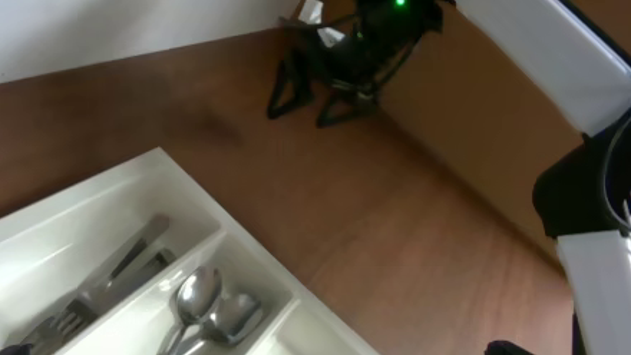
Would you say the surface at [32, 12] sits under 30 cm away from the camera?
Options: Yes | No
No
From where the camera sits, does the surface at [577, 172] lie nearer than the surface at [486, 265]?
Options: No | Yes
Yes
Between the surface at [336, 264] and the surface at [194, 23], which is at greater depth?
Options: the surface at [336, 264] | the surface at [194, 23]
the surface at [194, 23]
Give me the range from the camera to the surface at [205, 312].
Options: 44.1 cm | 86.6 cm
44.1 cm
